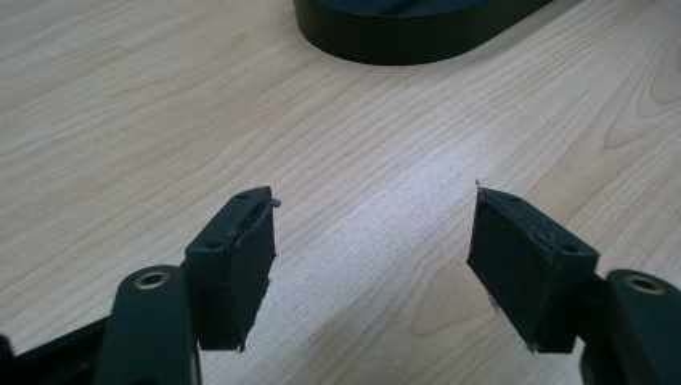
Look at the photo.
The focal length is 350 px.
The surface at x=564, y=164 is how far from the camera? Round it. 16 centimetres.
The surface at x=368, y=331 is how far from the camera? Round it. 13 centimetres.
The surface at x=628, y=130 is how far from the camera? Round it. 17 centimetres.
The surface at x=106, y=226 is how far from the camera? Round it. 16 centimetres.
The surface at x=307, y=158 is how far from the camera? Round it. 18 centimetres.
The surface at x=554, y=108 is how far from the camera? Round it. 18 centimetres.
